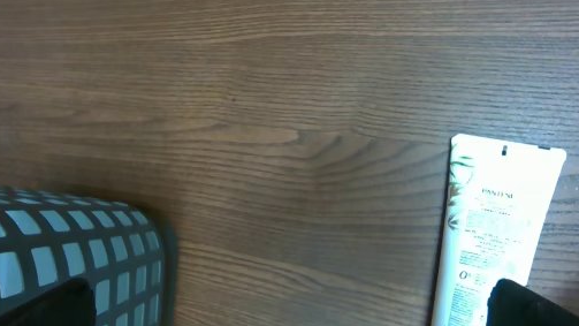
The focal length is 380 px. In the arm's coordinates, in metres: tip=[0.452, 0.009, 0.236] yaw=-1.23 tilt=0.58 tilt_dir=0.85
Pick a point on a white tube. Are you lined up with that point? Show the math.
White tube: pixel (505, 172)
Where the gripper would land: (368, 219)
Offset right in the picture ~ 0.104 m
Offset up in the picture ~ 0.041 m
Picture right, in the arm's axes = (cos(yaw), sin(yaw)) = (cos(-1.23), sin(-1.23)) = (0.334, -0.942)
Picture up, in the arm's axes = (-sin(yaw), cos(yaw)) = (0.942, 0.334)
Move = offset right * picture right + offset up * picture up = 0.104 * (0.334, -0.942) + 0.041 * (0.942, 0.334) = (0.073, -0.084) m
Target = tip + move = (0.452, 0.009) + (0.073, -0.084) = (0.525, -0.075) m
Distance to move = sqrt(0.073**2 + (-0.084)**2) = 0.111 m
Lined up (within 0.02 m)? 0.111 >= 0.02, so no
